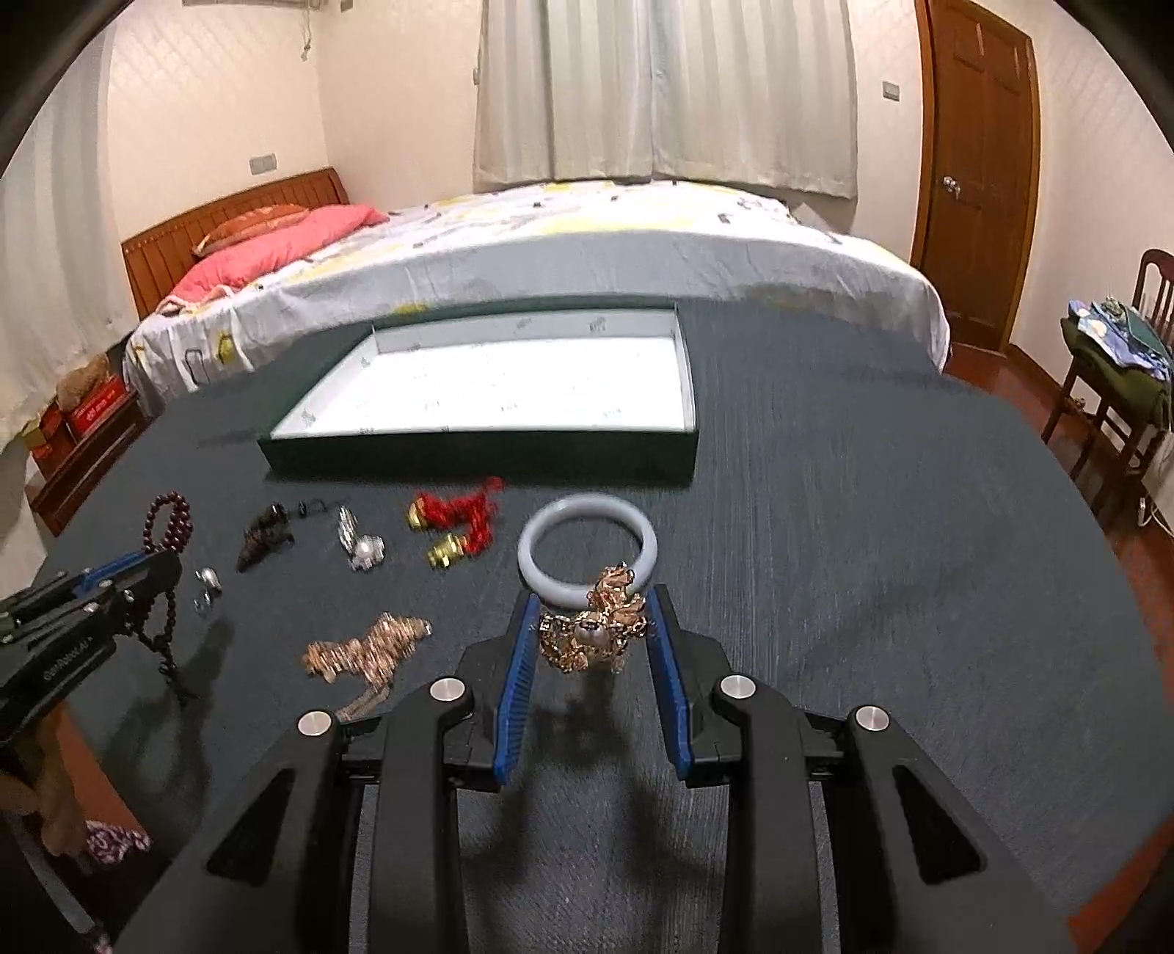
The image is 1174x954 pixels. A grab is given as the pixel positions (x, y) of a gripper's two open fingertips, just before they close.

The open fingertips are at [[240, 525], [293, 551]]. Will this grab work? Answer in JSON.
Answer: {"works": false, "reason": "slips"}

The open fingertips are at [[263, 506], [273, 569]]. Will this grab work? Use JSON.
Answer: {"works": true}

